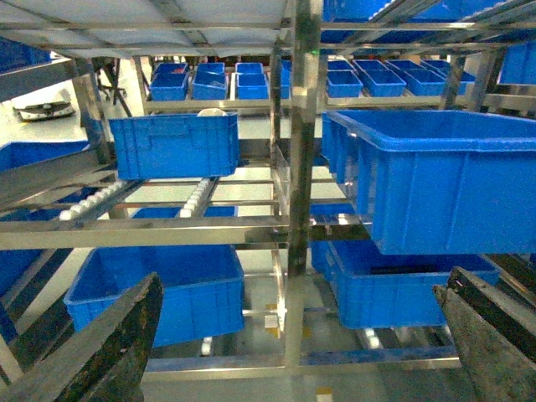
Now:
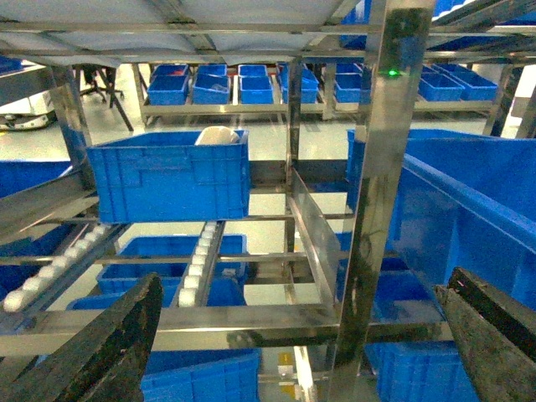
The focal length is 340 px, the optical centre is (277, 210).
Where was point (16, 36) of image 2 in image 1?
[61, 33]
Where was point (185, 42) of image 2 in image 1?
[184, 37]
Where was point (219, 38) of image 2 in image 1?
[210, 33]
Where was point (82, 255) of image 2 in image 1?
[107, 198]
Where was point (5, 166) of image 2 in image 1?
[32, 146]
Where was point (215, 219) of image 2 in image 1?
[208, 175]
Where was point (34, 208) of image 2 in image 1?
[63, 173]
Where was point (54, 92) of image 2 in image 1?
[77, 81]
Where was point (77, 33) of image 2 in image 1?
[107, 30]
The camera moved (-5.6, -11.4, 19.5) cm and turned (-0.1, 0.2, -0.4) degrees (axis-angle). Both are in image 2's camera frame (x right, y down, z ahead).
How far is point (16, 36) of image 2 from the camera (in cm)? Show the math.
In image 1: (61, 33)
Lens distortion: small
With the camera's turn undone = (61, 33) rotated by (0.1, -0.2, 0.4) degrees = (60, 30)
Shift in x = 60 − 16 = 44 px
Pixels from centre = 60 − 277 = -217 px
Depth = (focal length × move right − pixels from centre × move ahead) ÷ shift = (340 × (-5.6) − (-217) × 19.5) ÷ 44 = (-1904 − (-4231.5)) ÷ 44 = 2327.5 ÷ 44 = 52.9 cm
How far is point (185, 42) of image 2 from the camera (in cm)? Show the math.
In image 1: (184, 37)
Lens distortion: small
With the camera's turn undone = (184, 37) rotated by (0.1, -0.2, 0.4) degrees = (184, 35)
Shift in y = 35 − 42 = -7 px, too small to triangulate
Depth ≈ 57.7 cm
